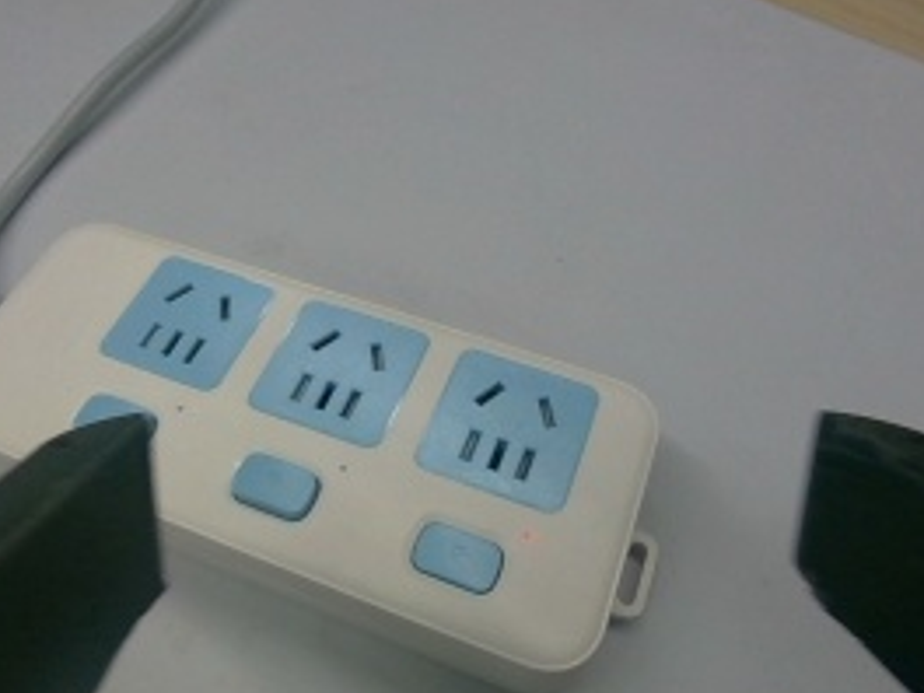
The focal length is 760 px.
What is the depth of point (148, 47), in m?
0.29
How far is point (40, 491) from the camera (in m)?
0.08
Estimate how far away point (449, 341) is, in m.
0.18
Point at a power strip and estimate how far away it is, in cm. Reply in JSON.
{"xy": [404, 467], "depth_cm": 16.6}
